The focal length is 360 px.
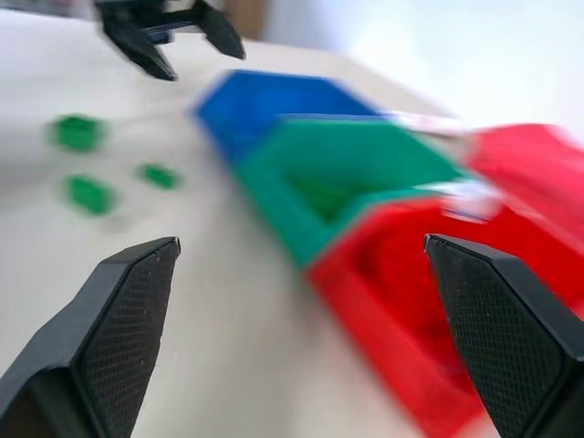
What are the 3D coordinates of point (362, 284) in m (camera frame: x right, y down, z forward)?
(0.047, 0.041, 0.223)

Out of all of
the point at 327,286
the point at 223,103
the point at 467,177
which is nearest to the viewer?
the point at 327,286

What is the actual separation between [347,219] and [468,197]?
10.8 cm

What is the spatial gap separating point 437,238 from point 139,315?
0.08m

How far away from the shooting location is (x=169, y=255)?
3.80 inches

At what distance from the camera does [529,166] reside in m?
0.43

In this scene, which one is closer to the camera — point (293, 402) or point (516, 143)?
point (293, 402)

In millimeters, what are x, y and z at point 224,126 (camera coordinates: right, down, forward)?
(-57, -85, 338)

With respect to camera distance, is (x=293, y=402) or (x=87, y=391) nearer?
(x=87, y=391)

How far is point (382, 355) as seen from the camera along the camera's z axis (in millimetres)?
214

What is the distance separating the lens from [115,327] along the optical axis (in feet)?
0.21

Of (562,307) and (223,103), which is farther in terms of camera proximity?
(223,103)

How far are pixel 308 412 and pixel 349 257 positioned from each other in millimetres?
93

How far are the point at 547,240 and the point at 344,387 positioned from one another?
186mm

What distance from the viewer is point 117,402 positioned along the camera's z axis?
0.06 m

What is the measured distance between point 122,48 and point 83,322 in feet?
0.98

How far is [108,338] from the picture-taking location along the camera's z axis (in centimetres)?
6.2

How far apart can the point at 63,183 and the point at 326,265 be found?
233mm

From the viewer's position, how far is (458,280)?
86mm

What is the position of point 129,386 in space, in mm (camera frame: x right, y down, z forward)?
(-30, 32, 69)

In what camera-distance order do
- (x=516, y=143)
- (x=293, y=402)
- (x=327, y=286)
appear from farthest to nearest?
1. (x=516, y=143)
2. (x=327, y=286)
3. (x=293, y=402)

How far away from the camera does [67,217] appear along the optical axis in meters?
0.27

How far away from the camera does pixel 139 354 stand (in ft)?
0.24
